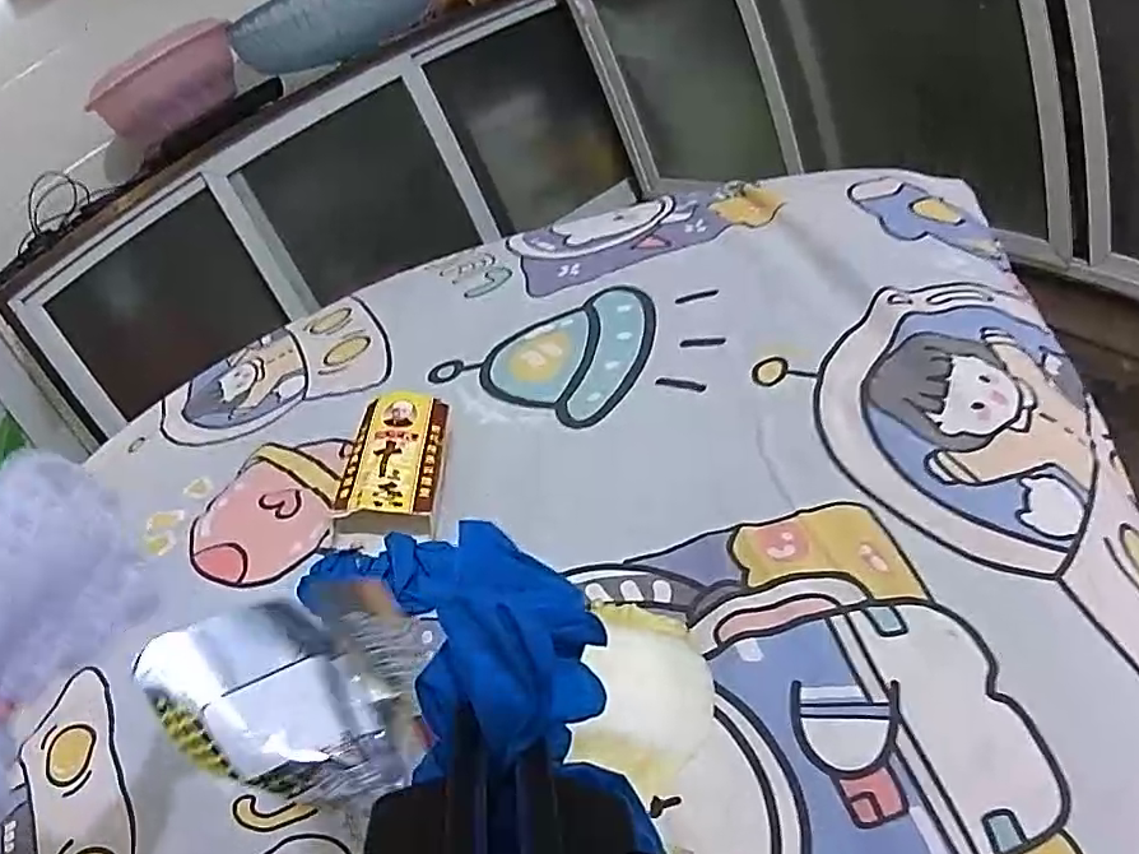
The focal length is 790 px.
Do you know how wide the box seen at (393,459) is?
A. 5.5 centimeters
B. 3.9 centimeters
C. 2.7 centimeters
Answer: A
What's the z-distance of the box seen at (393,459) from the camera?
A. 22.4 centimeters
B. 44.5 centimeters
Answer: B
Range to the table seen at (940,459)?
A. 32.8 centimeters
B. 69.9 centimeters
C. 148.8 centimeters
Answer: A
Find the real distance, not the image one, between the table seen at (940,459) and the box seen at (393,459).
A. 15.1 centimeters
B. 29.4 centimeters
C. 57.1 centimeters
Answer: B
